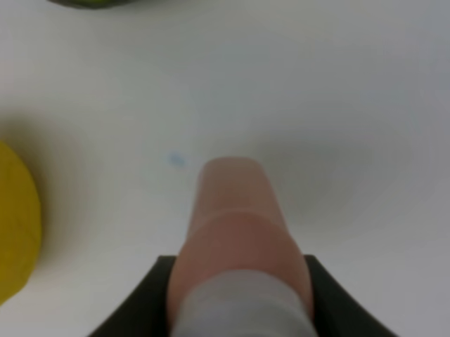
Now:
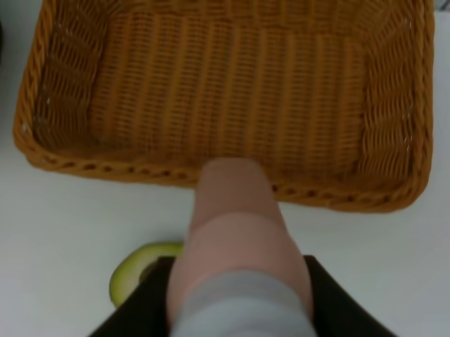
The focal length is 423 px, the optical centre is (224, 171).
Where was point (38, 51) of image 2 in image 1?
out of view
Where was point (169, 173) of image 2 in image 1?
out of view
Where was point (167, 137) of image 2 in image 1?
out of view
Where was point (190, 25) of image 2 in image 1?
out of view
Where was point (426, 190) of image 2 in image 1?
out of view
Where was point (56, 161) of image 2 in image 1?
out of view
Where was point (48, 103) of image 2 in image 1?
out of view
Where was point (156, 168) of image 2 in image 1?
out of view
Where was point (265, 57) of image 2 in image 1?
out of view
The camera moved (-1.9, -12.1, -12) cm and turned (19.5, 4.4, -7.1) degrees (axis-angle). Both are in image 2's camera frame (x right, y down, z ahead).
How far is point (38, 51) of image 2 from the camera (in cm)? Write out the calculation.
Same point in image 1: out of view, so can't triangulate
Depth ≈ 31.5 cm
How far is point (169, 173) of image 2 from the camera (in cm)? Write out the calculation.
Same point in image 1: out of view, so can't triangulate
Depth ≈ 29.4 cm
